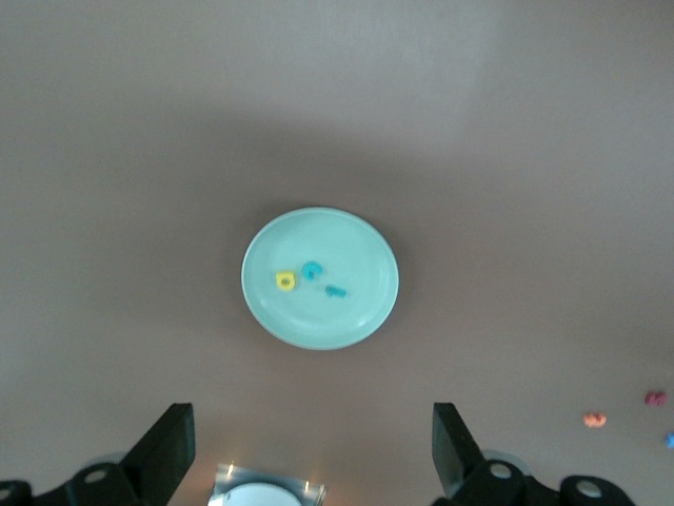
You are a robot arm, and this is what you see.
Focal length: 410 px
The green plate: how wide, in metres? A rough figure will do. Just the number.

0.20

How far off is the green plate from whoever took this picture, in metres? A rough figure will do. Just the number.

0.55

